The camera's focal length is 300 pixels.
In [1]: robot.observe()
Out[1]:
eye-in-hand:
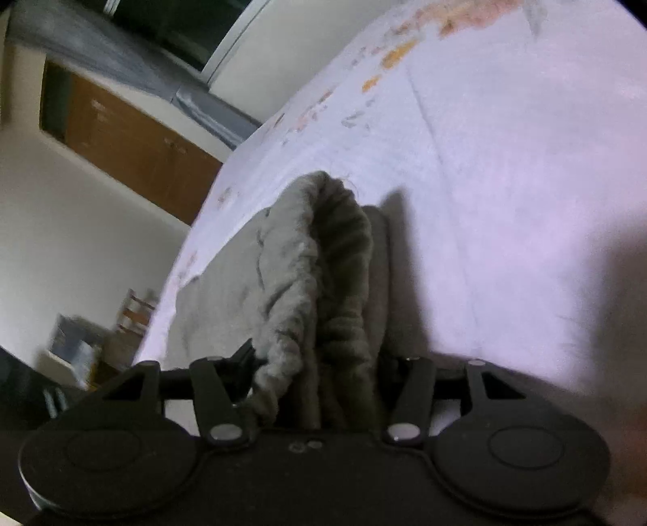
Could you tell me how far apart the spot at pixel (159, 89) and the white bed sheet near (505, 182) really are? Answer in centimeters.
182.5
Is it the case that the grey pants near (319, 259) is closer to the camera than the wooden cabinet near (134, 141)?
yes
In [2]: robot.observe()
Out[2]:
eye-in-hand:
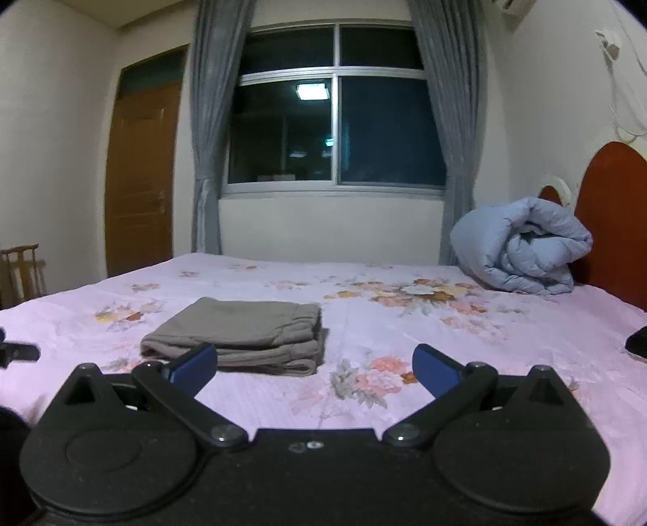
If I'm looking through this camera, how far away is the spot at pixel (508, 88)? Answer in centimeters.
145.8
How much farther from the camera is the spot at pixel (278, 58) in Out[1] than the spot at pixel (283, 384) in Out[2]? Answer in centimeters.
83.1
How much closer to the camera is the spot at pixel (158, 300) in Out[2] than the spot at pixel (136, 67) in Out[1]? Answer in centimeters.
36.1
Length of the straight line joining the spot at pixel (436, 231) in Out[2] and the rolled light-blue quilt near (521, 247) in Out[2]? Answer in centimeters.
105.4
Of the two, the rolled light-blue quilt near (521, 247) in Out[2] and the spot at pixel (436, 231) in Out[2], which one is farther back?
spot at pixel (436, 231) in Out[2]
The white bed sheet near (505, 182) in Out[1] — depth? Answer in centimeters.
12.1
